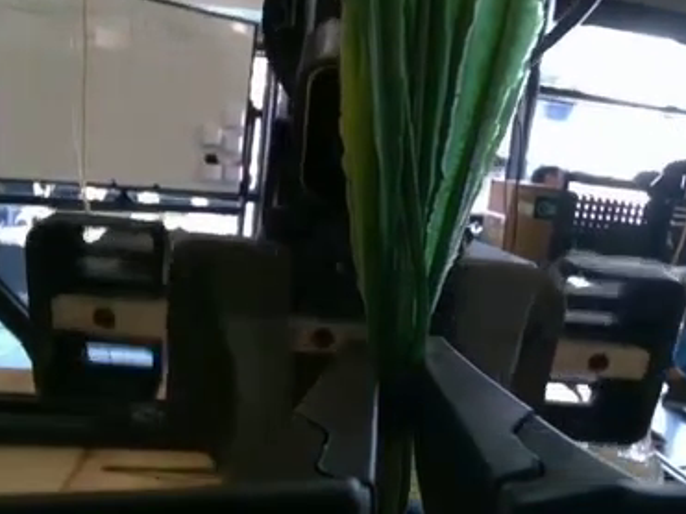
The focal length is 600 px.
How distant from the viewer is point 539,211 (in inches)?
95.64

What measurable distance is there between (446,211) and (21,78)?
321.7 centimetres

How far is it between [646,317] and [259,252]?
0.11 meters

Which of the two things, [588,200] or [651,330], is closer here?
[651,330]

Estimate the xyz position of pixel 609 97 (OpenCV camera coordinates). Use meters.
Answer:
(1.643, -0.985, 3.675)

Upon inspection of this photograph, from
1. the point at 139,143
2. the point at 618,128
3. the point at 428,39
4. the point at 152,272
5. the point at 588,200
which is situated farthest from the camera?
the point at 618,128

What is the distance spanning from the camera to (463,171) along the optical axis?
0.09 m

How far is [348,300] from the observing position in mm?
163

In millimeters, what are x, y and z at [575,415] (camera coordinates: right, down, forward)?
(70, 47, 177)

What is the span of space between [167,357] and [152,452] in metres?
0.44

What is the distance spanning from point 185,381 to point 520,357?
3.33 inches

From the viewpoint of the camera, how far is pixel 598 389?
175 millimetres

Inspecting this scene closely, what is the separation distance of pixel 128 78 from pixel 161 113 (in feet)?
0.72

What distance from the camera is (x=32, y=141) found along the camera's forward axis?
285.2 centimetres

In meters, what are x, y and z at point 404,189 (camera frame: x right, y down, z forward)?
(0.009, -0.010, 0.091)

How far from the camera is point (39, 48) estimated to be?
2.81 m

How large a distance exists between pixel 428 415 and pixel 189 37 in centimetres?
314.7

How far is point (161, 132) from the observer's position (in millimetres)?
2945

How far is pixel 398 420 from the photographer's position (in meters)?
0.09

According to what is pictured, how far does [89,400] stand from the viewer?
17.7cm

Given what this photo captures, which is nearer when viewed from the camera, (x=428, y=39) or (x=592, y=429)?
(x=428, y=39)

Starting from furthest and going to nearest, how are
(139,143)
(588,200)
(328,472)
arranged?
1. (139,143)
2. (588,200)
3. (328,472)
